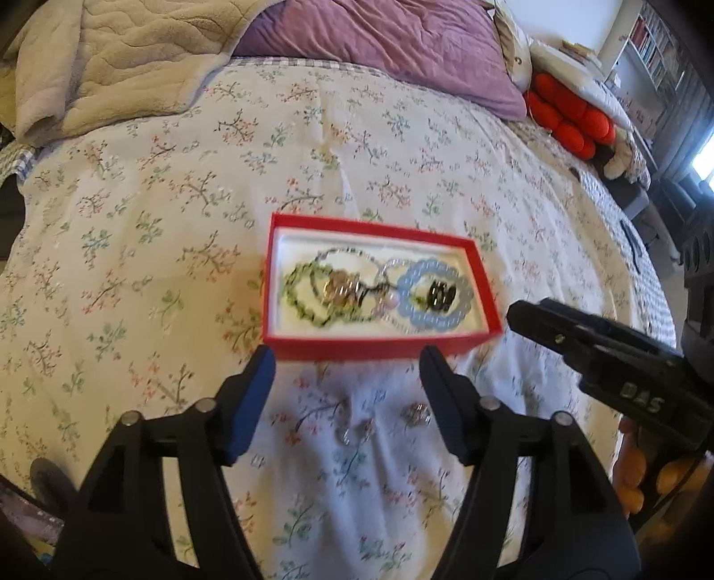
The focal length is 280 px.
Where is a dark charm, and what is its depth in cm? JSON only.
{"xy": [442, 295], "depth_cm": 20.9}
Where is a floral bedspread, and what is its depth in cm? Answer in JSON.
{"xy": [132, 276], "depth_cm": 19.2}
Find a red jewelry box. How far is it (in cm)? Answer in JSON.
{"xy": [296, 347], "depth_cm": 16.2}
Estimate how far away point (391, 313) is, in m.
0.19
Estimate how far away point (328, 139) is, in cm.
31.8
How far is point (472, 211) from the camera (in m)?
0.34
